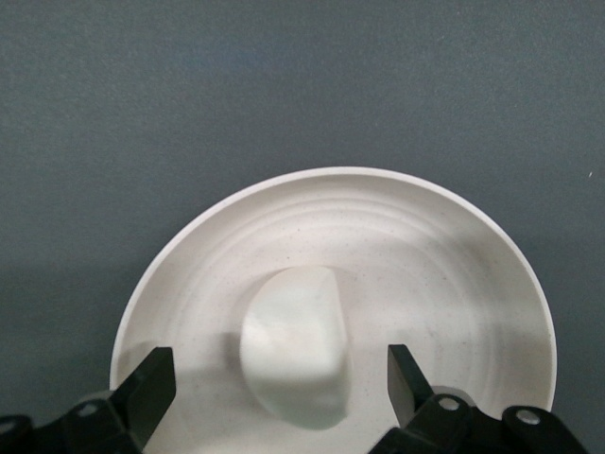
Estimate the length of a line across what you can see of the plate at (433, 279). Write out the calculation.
Physical size ≈ 18.3 cm
Edges: (125, 310), (548, 310)
Size in the image = 548 − 125 = 423 px
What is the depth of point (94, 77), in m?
0.157
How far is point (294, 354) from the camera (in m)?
0.162
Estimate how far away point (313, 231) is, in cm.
17.1
